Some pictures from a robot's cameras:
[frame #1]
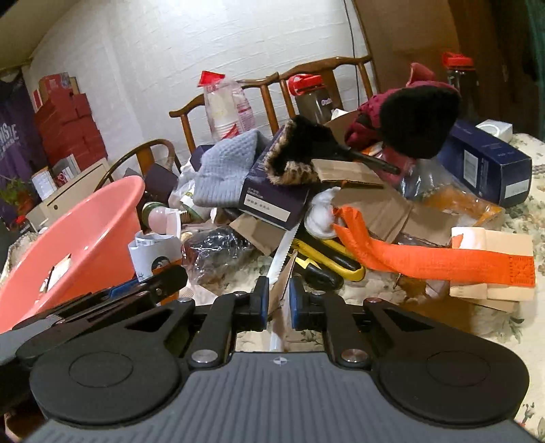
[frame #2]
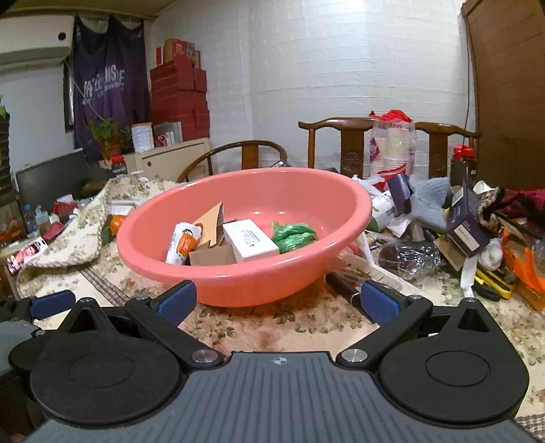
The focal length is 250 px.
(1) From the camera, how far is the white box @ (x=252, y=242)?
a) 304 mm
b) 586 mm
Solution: a
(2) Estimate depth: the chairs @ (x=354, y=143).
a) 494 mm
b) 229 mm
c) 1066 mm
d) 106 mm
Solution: c
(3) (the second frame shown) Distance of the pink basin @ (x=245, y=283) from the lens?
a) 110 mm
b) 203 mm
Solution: b
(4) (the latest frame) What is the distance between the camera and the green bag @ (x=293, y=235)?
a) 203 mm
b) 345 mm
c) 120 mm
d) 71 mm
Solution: b
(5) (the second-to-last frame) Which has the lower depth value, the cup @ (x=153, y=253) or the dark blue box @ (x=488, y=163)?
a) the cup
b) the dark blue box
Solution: a
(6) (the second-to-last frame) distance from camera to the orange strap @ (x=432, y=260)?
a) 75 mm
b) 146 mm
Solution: b
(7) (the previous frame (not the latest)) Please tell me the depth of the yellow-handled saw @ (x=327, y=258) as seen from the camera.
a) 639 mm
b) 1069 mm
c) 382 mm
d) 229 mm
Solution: d
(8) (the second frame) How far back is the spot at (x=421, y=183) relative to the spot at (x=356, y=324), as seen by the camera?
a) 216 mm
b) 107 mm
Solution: b
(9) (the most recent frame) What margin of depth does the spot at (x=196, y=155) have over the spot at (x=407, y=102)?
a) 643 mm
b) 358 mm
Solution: b
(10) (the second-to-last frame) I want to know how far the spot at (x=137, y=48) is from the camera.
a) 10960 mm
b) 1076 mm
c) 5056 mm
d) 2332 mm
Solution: b
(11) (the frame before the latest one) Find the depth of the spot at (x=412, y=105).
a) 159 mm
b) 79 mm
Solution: a
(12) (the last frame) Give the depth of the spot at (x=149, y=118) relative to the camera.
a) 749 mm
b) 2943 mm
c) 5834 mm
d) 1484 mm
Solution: d
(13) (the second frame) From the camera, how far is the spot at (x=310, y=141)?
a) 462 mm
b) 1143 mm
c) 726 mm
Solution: b
